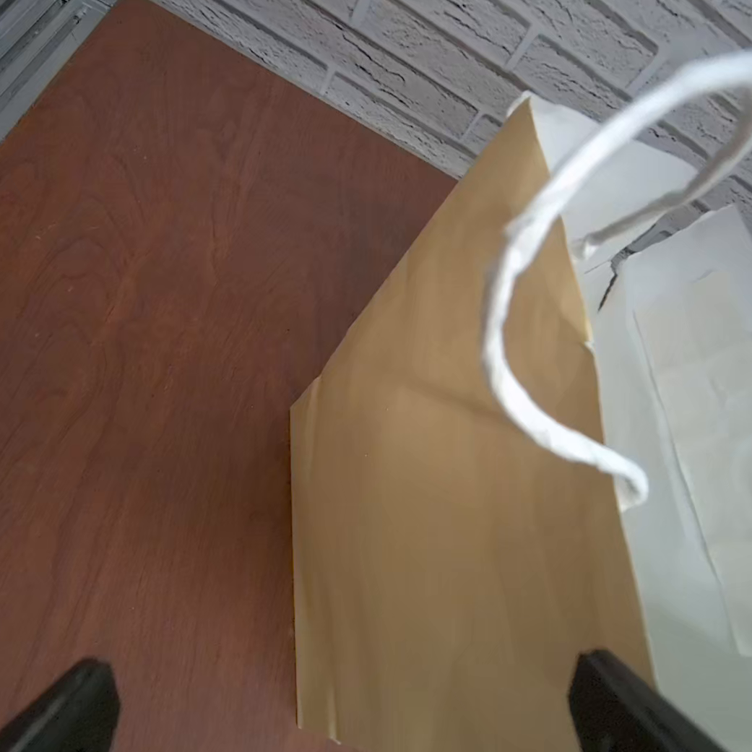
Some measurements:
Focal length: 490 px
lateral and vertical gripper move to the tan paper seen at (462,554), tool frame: Right: 0.041 meters, down: 0.042 meters.
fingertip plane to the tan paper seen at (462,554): 0.071 meters.
